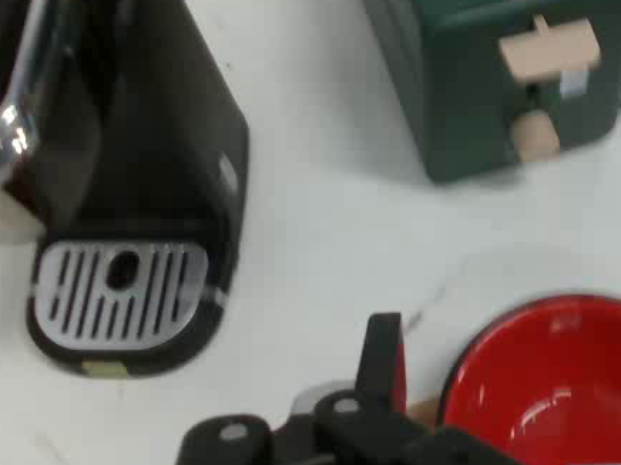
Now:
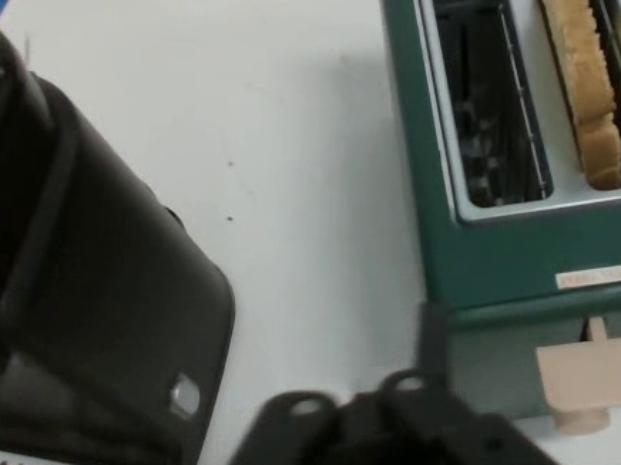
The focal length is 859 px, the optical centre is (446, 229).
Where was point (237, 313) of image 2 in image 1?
[251, 137]
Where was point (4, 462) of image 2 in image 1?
[83, 252]
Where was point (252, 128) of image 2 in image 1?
[232, 2]
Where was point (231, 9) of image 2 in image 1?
out of view
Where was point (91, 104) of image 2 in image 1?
hidden
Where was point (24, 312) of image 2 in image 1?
[126, 39]
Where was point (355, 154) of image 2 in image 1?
[322, 9]
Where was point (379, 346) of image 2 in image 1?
[370, 140]
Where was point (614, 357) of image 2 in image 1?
[555, 34]
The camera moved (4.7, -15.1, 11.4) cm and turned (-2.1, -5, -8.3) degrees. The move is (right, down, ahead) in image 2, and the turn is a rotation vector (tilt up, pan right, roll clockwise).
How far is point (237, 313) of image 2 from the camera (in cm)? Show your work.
Match in image 1: (251, 137)
Lens distortion: small
Corrected for the turn = (251, 137) rotated by (2.1, 5, 8.3) degrees = (345, 85)
Disparity in y = 85 - 313 = -228 px
Pixels from centre = 85 - 229 = -144 px
Depth = (focal length * move down - pixels from centre * move ahead) / disparity = (859 * (-15.1) - (-144) * 11.4) / (-228) = (-12970.9 - (-1641.6)) / (-228) = -11329.3 / (-228) = 49.7 cm
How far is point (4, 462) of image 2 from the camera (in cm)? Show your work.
Match in image 1: (83, 252)
Lens distortion: small
Corrected for the turn = (83, 252) rotated by (2.1, 5, 8.3) degrees = (171, 175)
Disparity in y = 175 - 462 = -287 px
Pixels from centre = 175 - 229 = -54 px
Depth = (focal length * move down - pixels from centre * move ahead) / disparity = (859 * (-15.1) - (-54) * 11.4) / (-287) = (-12970.9 - (-615.6)) / (-287) = -12355.3 / (-287) = 43.0 cm
